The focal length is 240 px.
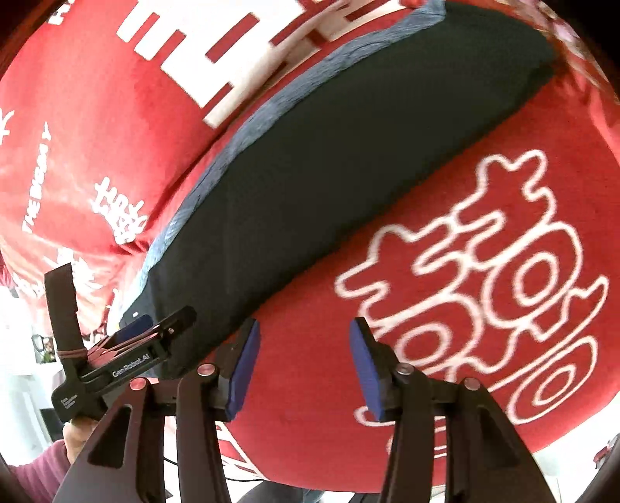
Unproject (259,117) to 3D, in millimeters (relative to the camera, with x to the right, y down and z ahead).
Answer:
(-43, -132, 185)

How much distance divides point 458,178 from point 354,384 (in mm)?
145

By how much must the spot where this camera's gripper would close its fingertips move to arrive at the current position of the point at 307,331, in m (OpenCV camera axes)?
(-0.001, 0.012, 0.036)

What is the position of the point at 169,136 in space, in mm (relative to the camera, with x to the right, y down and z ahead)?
(-174, -161, 236)

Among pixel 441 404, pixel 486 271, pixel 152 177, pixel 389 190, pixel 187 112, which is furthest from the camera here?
pixel 152 177

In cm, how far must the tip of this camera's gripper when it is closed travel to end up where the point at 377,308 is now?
4.3

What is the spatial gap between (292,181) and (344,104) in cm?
7.2

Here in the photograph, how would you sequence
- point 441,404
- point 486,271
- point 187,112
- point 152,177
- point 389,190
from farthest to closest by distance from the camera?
point 152,177 > point 187,112 > point 389,190 > point 486,271 > point 441,404

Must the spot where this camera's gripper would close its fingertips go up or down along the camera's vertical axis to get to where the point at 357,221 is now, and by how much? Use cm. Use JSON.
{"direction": "up", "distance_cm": 6.2}

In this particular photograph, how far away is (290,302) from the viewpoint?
176mm

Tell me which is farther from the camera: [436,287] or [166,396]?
[436,287]

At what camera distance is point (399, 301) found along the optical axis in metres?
0.130

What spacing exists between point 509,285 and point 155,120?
0.374 m

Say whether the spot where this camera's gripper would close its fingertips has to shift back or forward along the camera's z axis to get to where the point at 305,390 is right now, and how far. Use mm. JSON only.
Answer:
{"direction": "forward", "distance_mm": 35}

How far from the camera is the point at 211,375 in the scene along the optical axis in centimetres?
7.4

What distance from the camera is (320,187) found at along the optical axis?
0.160 meters

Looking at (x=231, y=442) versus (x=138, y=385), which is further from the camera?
(x=231, y=442)

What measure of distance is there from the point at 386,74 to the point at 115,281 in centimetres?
74.7

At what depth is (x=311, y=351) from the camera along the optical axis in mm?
162

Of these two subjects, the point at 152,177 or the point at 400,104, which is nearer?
the point at 400,104

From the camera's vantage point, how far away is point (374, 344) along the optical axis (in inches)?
3.60

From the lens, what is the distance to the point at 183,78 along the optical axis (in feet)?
0.607

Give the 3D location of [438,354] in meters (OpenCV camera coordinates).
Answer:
(0.075, 0.052, 0.114)

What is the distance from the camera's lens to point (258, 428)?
0.193m

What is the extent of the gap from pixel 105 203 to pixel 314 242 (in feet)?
1.355

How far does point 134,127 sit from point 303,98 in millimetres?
231

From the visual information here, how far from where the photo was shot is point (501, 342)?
0.094 metres
